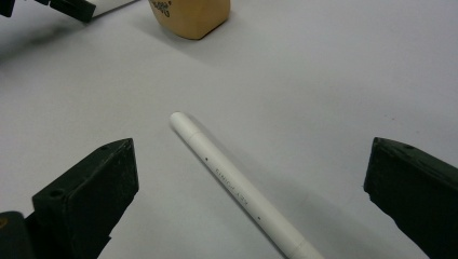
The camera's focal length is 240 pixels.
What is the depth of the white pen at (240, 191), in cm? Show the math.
Physical span ~ 1.3 cm
Endpoints: (234, 198), (251, 182)
Apparent span = sqrt((251 - 234)**2 + (198 - 182)**2) = 23 px
Depth = focal length * physical span / apparent span = 240 * 1.3 / 23 = 13.6 cm
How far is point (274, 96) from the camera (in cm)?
18.0
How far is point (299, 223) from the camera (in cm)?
12.8
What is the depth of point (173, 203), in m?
0.145
